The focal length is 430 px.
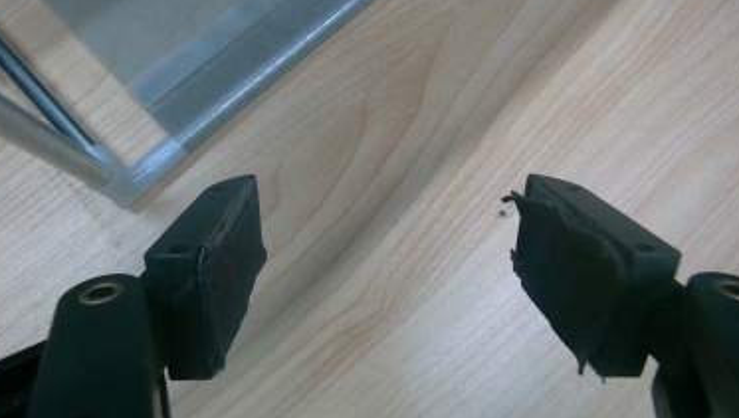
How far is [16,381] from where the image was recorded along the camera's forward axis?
0.06m

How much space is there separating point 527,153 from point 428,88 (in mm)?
55

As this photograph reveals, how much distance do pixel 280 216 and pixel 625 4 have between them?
0.20 meters

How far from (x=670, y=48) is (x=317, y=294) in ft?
0.70

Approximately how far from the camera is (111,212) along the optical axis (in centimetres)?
17.9

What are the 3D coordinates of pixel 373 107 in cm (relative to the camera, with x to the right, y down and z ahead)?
(0.2, -4.6, 19.9)

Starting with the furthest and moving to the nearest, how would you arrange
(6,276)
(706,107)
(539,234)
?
1. (706,107)
2. (6,276)
3. (539,234)

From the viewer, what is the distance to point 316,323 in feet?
0.58

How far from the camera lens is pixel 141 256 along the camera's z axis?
0.18 metres

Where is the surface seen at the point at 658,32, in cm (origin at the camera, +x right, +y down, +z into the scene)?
(14.6, -8.9, 22.0)

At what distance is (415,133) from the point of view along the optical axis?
0.20 m

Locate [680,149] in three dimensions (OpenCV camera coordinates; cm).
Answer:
(14.8, -2.8, 20.6)

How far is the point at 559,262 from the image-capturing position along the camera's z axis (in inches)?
3.59

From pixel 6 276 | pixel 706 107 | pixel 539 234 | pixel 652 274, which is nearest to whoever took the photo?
pixel 652 274

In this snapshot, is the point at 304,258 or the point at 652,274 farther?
the point at 304,258

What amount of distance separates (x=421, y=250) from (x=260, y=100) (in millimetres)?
99

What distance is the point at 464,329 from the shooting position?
7.08 inches

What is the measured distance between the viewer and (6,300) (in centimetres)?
16.8

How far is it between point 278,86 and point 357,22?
50 mm

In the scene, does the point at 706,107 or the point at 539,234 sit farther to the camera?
the point at 706,107

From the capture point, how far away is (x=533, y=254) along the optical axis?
10.1 cm

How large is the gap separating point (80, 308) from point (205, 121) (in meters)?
0.13

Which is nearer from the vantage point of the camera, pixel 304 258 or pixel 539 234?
pixel 539 234
